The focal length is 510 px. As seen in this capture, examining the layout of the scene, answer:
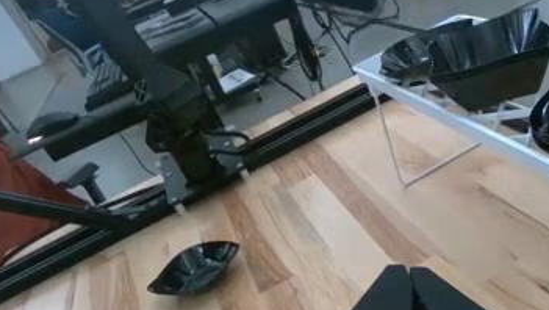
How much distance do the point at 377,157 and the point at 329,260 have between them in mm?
190

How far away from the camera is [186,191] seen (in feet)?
2.48

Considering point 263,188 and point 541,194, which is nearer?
point 541,194

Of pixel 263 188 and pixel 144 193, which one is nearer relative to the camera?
pixel 263 188

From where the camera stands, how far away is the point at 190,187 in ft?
2.50

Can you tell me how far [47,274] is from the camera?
0.74m

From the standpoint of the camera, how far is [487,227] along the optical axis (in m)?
0.44

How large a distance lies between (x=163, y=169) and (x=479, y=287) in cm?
53.5

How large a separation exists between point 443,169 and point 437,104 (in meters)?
0.20

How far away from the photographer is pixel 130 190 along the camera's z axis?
840 mm

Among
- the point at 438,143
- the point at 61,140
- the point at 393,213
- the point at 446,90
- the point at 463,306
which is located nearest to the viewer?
the point at 463,306

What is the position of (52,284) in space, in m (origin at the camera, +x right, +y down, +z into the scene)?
(-0.288, 0.171, 0.709)

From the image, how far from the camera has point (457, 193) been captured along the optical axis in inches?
19.88

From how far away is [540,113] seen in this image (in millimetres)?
275

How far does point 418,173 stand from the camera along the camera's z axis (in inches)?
22.43

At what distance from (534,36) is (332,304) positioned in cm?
27.5

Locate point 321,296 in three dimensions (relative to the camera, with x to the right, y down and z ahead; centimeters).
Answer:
(4.4, 13.2, 46.3)

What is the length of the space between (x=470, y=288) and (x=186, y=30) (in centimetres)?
115.3

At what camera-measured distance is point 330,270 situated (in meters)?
0.49

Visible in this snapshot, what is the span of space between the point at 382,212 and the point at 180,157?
33.5 centimetres

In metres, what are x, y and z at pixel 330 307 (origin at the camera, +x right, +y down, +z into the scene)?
(0.050, 0.136, 0.443)

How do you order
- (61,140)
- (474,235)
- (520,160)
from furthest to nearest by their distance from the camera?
(61,140), (474,235), (520,160)

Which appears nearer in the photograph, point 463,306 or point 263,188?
point 463,306
